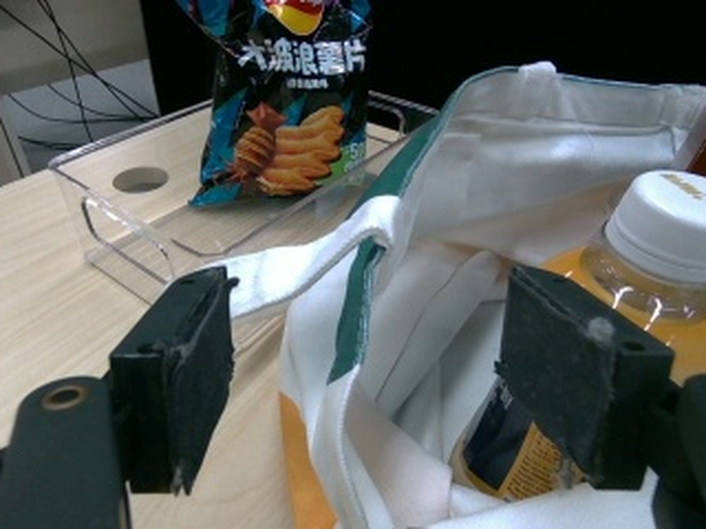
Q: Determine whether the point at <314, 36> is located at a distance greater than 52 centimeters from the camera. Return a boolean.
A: false
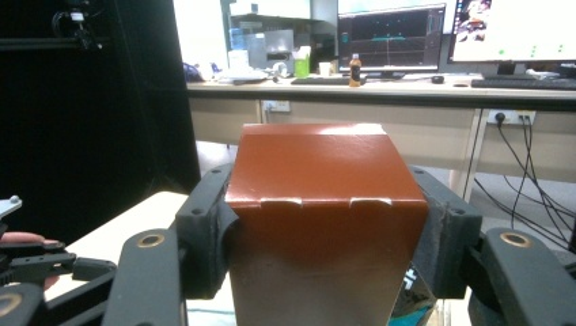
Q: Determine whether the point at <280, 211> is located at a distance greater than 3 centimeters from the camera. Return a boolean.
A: true
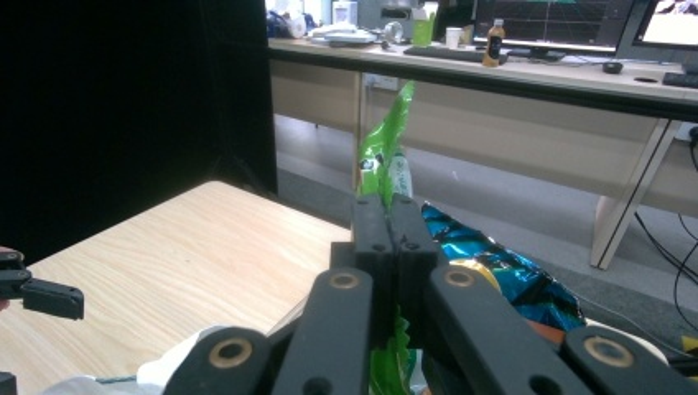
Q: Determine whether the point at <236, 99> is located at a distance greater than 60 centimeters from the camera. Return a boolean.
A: true
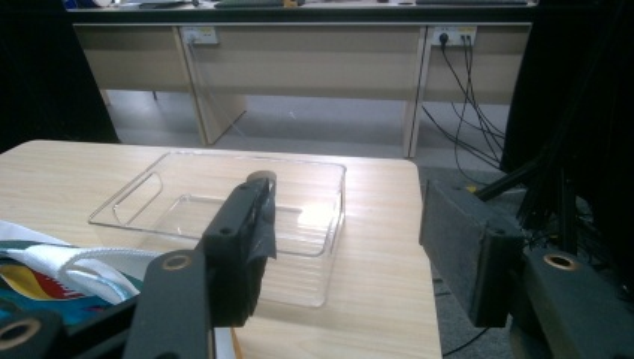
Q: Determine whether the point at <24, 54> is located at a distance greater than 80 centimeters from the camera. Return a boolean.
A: true
